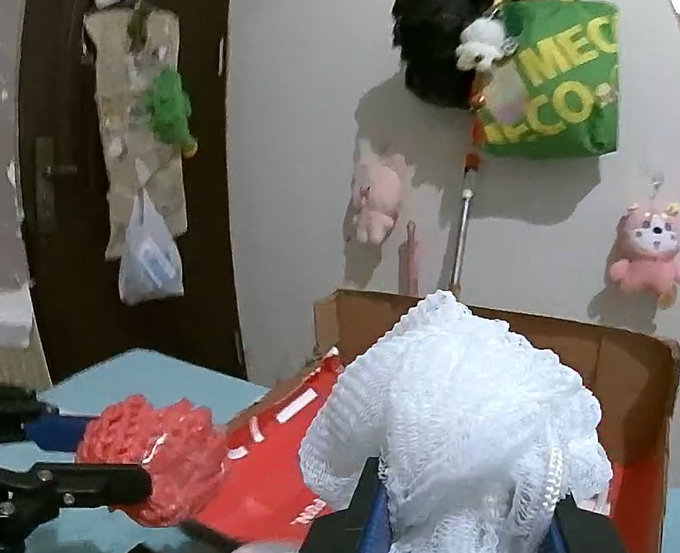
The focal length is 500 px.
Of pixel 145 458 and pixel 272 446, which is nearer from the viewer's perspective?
pixel 145 458

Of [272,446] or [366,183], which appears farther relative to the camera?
[366,183]

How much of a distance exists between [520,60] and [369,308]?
2.489 feet

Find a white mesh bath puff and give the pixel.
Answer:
(464,444)

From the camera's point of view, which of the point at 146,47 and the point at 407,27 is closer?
the point at 407,27

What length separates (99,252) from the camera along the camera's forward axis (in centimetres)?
138.7

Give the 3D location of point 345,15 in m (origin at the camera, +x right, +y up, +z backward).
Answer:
(-0.024, 0.799, -1.402)

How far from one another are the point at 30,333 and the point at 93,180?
1.523 feet

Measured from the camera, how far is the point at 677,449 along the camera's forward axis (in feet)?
3.625

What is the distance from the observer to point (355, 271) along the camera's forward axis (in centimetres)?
158.8

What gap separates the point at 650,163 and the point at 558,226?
0.292 meters

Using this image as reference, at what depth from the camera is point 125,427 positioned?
212 millimetres

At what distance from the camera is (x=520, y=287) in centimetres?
128.7

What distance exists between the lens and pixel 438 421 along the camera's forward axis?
9.6cm

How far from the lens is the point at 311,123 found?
1.554 meters

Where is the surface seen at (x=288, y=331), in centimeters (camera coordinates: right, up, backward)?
(-19.0, -19.4, -182.0)

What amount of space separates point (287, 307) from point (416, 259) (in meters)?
0.584

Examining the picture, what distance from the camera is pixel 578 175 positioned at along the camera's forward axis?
113.3 cm
